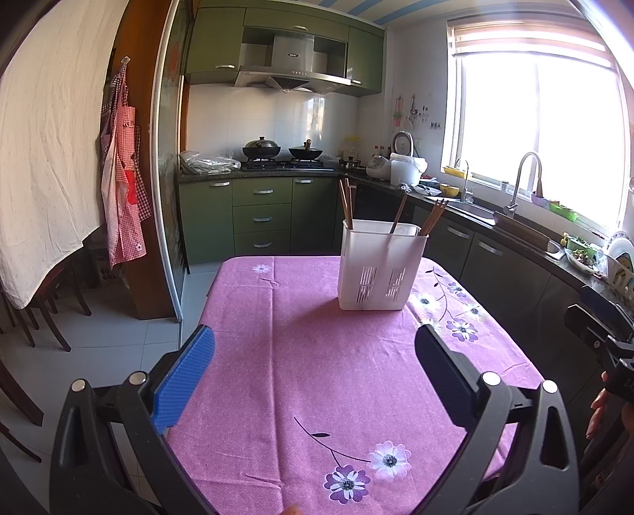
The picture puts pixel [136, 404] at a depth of 5.1 cm.
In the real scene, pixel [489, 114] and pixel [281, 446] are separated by 202.1 cm, point to point.
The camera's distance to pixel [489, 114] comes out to 115.8 cm.
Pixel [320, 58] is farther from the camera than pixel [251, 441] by 163.7 cm.
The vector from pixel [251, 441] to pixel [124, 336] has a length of 143.1 cm.
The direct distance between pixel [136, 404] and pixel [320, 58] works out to 275.6 cm.
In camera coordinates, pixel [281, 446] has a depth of 21.0 cm.
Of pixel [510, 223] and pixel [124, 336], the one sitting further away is pixel [124, 336].
